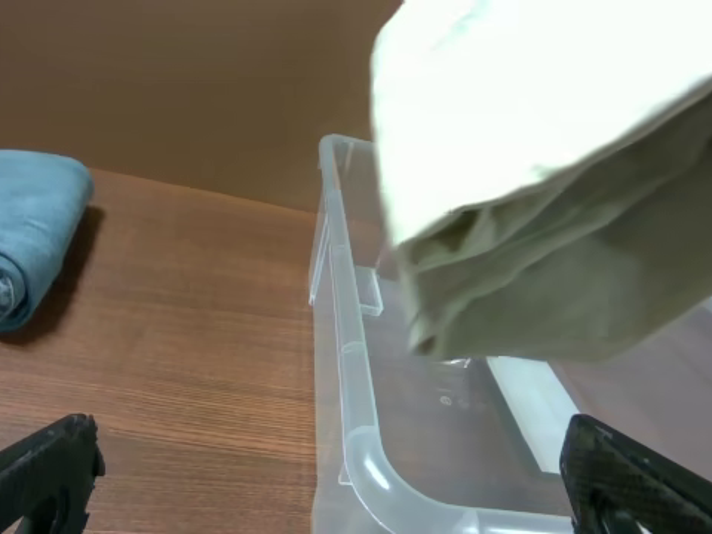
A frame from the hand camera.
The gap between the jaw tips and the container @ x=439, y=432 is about 27.1 centimetres.
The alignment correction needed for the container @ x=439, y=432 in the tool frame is 7.4 centimetres to the right and 18.3 centimetres down.
